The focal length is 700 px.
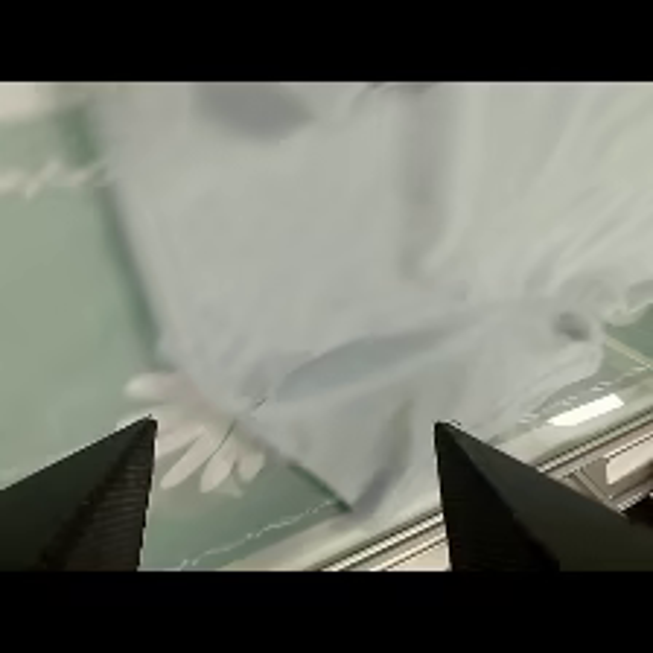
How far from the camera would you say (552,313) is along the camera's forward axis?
375mm

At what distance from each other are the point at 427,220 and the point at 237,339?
0.285 ft

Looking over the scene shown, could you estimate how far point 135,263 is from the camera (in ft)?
0.708

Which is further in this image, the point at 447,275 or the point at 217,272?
the point at 447,275

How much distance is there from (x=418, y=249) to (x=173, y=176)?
4.55 inches

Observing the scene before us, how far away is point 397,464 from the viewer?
398 mm

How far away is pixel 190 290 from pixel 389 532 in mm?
278

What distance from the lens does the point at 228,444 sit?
302 millimetres

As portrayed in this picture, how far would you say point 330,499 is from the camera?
0.384 m

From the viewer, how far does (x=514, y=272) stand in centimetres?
33.0

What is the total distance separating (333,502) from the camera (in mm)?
389

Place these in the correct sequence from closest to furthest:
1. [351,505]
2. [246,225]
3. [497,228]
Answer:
1. [246,225]
2. [497,228]
3. [351,505]

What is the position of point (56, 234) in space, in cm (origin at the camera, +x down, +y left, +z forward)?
(-2.9, 6.9, 19.6)

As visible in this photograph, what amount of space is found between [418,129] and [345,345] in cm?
9.8

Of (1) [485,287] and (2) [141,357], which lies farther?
(1) [485,287]

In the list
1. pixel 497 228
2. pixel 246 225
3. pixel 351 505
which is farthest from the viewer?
pixel 351 505

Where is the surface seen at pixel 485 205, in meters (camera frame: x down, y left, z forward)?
(-0.054, -0.074, 0.285)

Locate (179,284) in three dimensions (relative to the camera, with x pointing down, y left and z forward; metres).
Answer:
(-0.018, 0.041, 0.230)

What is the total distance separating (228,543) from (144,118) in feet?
0.781

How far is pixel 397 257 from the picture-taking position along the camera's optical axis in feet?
0.914

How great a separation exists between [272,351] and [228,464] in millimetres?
66

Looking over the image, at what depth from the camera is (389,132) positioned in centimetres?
23.4
